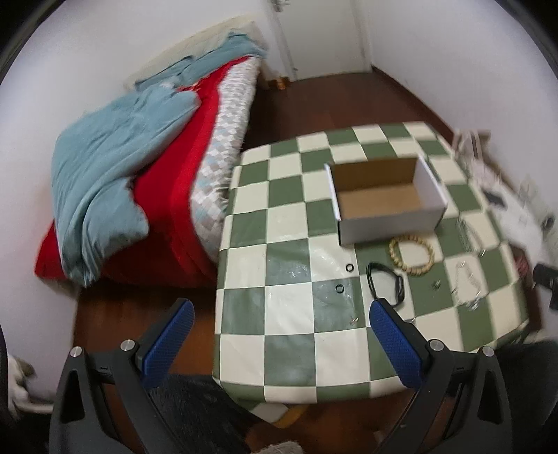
What's the distance from my viewpoint to the spot at (157, 231)?
A: 1587 millimeters B: 2868 millimeters C: 878 millimeters D: 486 millimeters
D
In this image, is the spot at (458, 162) over 160 millimeters away from the camera?
A: No B: Yes
B
What distance is the spot at (454, 248) from the camera at?
A: 277 millimeters B: 468 millimeters
A
